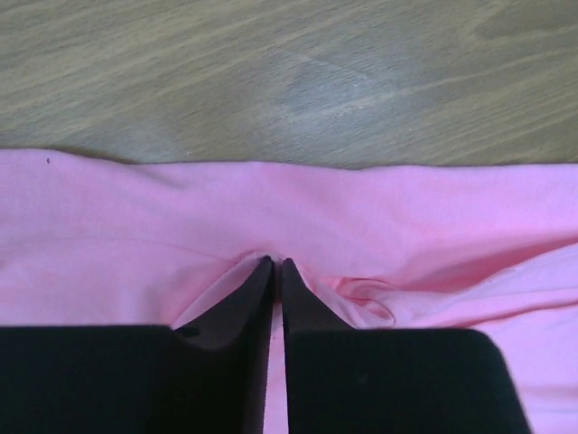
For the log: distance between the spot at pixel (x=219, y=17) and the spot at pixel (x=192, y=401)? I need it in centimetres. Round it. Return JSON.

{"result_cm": 16}

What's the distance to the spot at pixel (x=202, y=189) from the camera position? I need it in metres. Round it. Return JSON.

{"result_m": 0.16}

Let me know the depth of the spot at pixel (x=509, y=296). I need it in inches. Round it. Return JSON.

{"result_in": 8}

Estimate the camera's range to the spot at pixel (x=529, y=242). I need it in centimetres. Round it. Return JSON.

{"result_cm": 21}

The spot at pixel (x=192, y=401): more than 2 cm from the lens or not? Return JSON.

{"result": true}

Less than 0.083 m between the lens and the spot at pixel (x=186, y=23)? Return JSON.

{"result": false}

